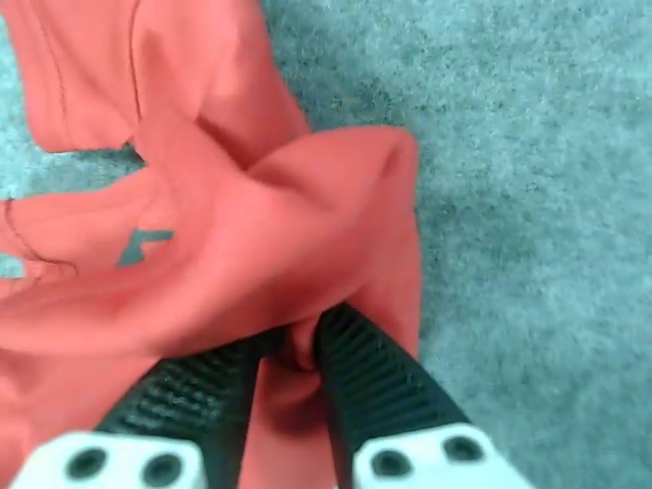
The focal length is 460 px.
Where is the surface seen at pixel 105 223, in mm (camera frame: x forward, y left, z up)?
(135, 62, 4)

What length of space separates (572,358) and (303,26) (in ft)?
0.46

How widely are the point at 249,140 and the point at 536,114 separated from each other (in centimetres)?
9.5

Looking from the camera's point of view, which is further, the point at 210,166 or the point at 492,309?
the point at 492,309

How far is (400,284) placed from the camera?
133 mm

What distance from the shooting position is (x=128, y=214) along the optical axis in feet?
0.44

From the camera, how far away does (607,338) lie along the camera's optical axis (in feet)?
0.49

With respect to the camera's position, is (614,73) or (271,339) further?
(614,73)

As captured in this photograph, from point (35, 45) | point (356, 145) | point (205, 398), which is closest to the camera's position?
point (205, 398)

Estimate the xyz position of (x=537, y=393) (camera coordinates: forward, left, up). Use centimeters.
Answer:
(15.1, -7.0, -5.1)

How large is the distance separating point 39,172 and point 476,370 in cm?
16.0

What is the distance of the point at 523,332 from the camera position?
151mm

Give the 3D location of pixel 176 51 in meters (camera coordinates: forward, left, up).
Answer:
(0.125, 0.038, 0.050)

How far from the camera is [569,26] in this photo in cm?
14.9

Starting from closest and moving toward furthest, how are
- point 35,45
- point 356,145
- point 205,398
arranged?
point 205,398, point 356,145, point 35,45

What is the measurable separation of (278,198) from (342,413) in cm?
4.5

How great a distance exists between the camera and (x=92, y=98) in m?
0.14

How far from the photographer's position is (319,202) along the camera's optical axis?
0.10m

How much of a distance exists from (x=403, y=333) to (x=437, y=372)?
0.03m

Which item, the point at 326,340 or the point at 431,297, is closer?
the point at 326,340

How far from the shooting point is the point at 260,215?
3.89 inches

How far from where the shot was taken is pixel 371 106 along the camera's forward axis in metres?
0.15

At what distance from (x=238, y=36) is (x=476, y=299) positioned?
0.11m
